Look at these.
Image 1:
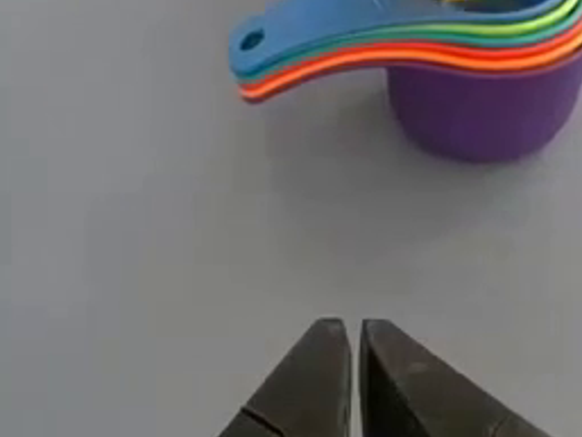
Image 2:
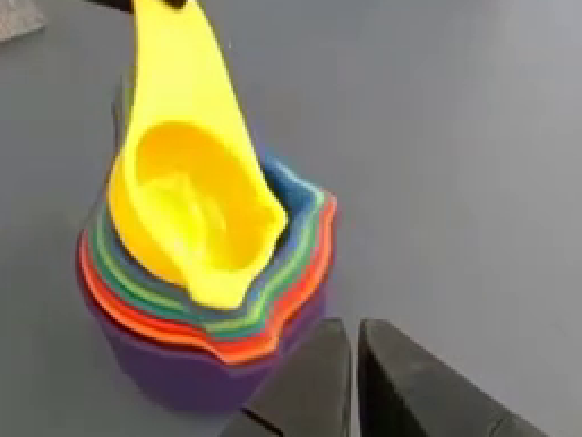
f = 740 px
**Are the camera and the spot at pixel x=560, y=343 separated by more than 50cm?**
no

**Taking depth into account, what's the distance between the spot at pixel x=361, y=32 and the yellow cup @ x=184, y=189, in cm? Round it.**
22

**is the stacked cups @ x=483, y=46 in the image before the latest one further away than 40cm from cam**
no

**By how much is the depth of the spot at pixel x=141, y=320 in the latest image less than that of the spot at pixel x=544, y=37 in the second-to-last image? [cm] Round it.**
4

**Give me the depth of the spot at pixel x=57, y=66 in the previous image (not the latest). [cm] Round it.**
37

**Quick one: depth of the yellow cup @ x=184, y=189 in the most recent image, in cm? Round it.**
22

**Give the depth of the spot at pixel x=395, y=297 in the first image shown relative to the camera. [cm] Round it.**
26

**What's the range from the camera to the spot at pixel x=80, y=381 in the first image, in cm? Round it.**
25

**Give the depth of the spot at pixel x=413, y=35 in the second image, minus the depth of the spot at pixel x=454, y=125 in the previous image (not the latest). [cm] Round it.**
12

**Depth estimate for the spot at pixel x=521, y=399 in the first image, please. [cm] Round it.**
23

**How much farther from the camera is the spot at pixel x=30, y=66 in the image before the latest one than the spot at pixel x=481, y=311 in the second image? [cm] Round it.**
10

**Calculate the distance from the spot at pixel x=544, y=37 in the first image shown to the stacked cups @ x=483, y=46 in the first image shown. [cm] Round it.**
2

